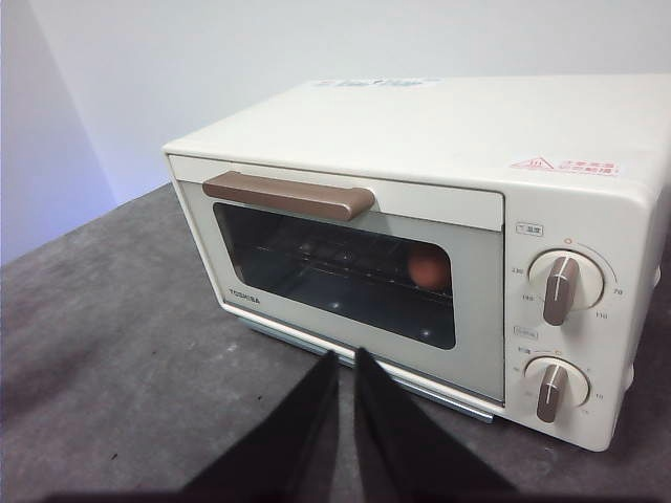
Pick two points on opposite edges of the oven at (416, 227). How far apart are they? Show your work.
Real span ≈ 27.7 cm
Endpoints: (416, 80), (416, 391)
Span in the image = 391 - 80 = 311 px
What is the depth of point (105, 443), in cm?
40.1
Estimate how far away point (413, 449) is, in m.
0.075
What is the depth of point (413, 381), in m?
0.367
